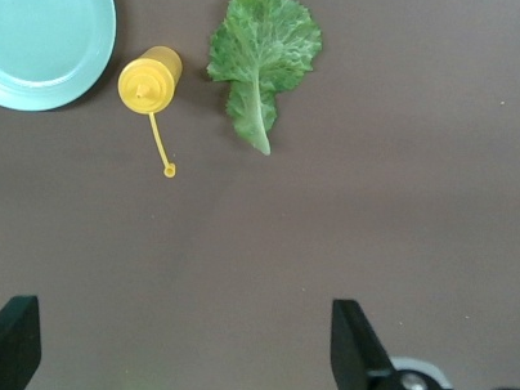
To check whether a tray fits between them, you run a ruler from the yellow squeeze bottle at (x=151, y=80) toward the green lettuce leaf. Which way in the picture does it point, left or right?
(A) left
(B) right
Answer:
B
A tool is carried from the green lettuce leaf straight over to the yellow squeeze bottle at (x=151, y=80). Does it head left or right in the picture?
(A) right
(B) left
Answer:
B
